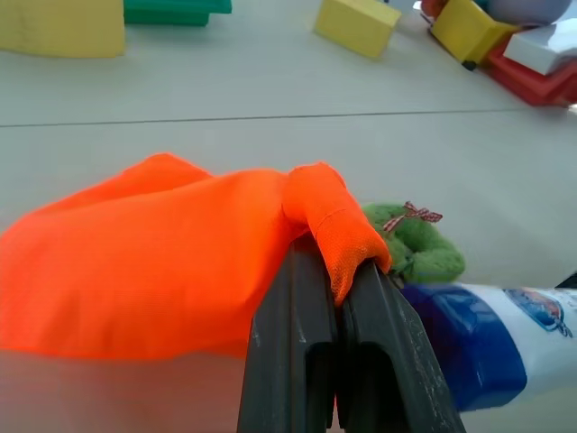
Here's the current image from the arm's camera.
Between point (434, 216) and point (534, 367), the nearer to the camera turns out to be point (534, 367).
From the look of it, point (407, 208) is 9 inches from the camera.
Point (477, 30) and point (330, 242) are 26 inches apart.
In this photo, of point (330, 242) and point (268, 253), the one closer to the camera is point (330, 242).
As the crow flies, point (434, 216) to point (534, 367) is 5 inches.
